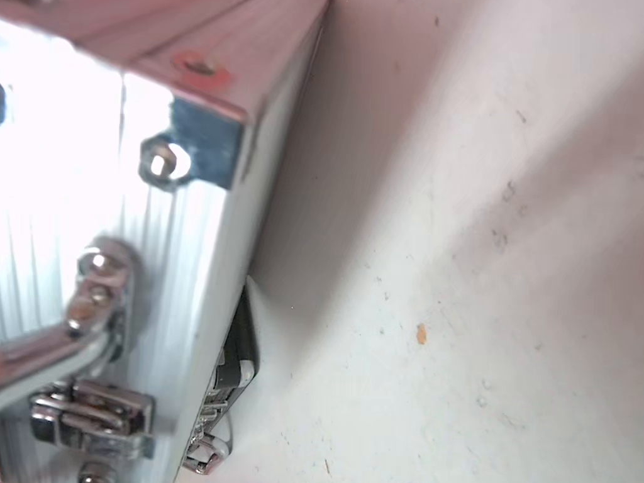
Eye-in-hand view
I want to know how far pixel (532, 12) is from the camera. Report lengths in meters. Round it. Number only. 0.14
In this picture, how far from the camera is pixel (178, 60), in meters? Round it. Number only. 0.09
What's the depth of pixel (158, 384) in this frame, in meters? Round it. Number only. 0.12
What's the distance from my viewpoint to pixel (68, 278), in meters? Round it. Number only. 0.10
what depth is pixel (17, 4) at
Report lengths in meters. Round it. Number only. 0.09
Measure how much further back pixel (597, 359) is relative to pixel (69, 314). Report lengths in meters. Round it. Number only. 0.02
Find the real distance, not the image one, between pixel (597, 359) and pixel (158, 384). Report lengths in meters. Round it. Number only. 0.12
